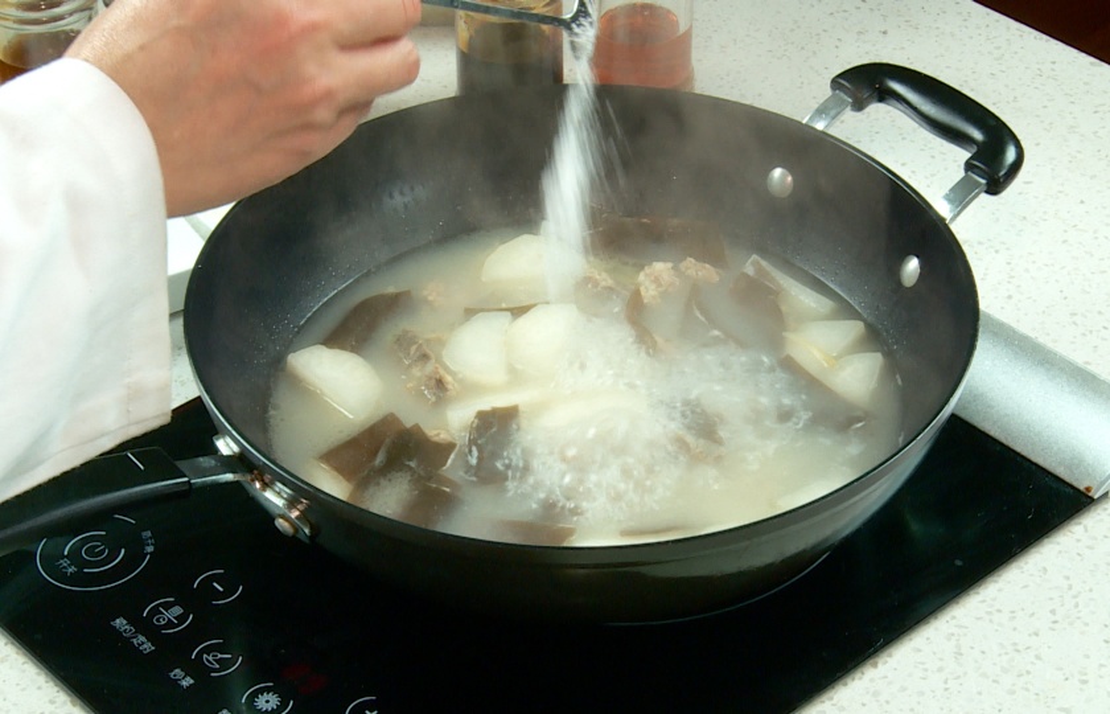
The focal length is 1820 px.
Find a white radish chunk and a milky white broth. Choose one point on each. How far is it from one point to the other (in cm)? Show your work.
White radish chunk: at (530, 269), depth: about 80.7 cm
Milky white broth: at (587, 405), depth: about 73.6 cm
Difference across the image: about 6.3 cm
Depth difference = 80.7 - 73.6 = 7.1 cm
Distance = sqrt(difference across the image^2 + depth difference^2) = sqrt(6.3^2 + 7.1^2) = 9.5 cm
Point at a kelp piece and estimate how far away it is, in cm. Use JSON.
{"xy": [658, 238], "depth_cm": 82.3}
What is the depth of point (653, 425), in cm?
72.9
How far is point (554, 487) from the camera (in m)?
0.700
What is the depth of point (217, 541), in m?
0.683
